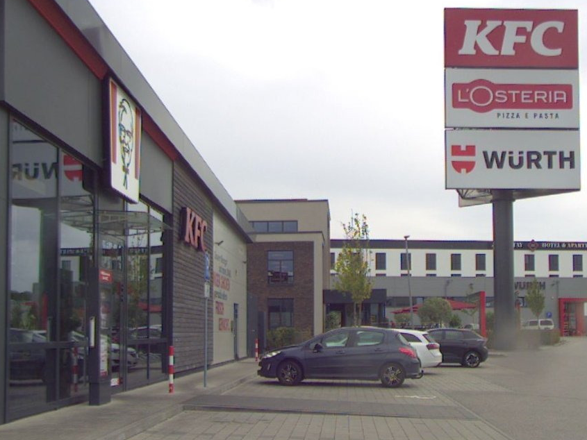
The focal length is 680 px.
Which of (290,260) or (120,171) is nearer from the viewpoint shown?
(120,171)

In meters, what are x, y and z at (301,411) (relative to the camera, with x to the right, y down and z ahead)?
(0.13, 2.99, 10.86)

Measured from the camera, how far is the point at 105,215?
12.6 metres

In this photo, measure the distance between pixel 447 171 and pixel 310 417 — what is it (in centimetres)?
3230

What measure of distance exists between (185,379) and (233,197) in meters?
31.9

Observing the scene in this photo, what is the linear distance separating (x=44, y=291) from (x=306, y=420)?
16.0 feet

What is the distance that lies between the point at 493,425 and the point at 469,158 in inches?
1292

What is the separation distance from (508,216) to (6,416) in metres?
36.9

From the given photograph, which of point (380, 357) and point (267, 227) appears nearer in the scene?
point (380, 357)

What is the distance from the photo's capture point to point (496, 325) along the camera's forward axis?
136 ft

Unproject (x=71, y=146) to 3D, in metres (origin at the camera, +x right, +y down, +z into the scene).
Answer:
(-3.72, -1.16, 11.64)

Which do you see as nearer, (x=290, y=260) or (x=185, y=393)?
(x=185, y=393)

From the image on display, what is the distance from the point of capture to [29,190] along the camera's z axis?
42837 millimetres

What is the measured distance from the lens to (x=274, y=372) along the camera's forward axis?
17340mm

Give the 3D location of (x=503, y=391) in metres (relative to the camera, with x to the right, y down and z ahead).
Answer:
(4.69, 3.67, 14.93)

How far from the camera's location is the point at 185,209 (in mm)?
18777

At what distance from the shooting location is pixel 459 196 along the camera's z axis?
1825 inches

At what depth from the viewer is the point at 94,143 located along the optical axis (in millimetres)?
12531

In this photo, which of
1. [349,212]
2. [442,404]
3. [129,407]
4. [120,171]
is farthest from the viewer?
[349,212]

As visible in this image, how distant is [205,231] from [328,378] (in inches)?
282

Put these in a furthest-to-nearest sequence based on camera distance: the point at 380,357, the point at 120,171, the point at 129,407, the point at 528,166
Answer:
the point at 528,166 > the point at 380,357 > the point at 120,171 > the point at 129,407

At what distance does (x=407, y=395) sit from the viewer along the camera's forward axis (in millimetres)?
13787

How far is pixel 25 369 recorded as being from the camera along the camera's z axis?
58.1ft
